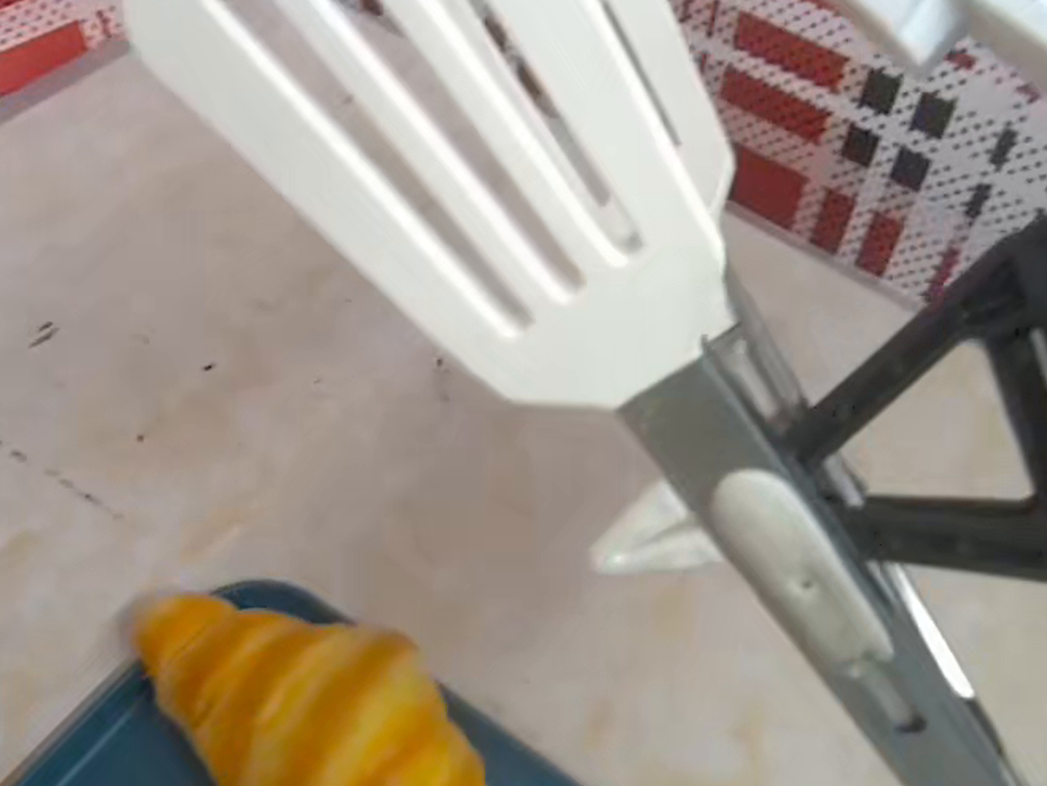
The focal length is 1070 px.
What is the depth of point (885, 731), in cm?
20.1
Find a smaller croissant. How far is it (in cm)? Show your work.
Location: (342, 764)
Endpoints: (159, 704), (485, 778)
Size in the image = sqrt((485 - 159)^2 + (778 - 704)^2) = 334 px
True size: about 11.6 cm
Distance from the camera = focal length * true size / size in the image = 1070 * 11.6 / 334 = 37.2 cm
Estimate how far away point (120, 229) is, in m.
0.56
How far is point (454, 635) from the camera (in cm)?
43.1
